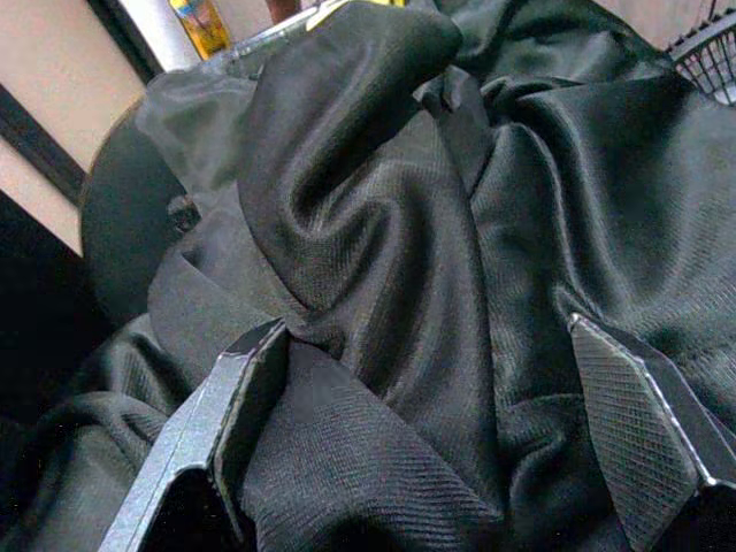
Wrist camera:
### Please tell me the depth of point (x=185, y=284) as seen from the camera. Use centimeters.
13.1 cm

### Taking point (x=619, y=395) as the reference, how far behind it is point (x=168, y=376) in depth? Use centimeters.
3.4 cm

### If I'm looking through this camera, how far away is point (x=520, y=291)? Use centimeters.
10.5 cm

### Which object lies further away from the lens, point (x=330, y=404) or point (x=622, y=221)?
Point (x=622, y=221)

